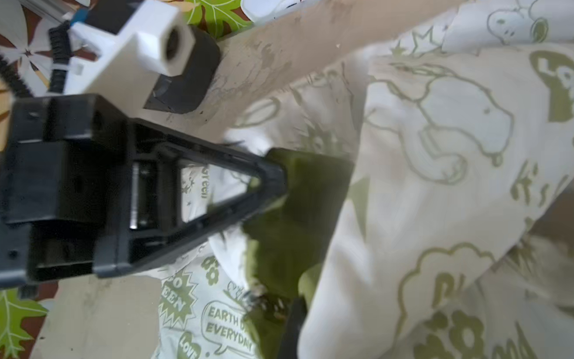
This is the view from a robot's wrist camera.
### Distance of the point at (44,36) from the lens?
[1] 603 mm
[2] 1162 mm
1

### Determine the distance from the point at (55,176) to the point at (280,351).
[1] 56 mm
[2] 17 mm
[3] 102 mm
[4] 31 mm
3

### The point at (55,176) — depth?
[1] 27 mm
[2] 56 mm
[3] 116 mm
3

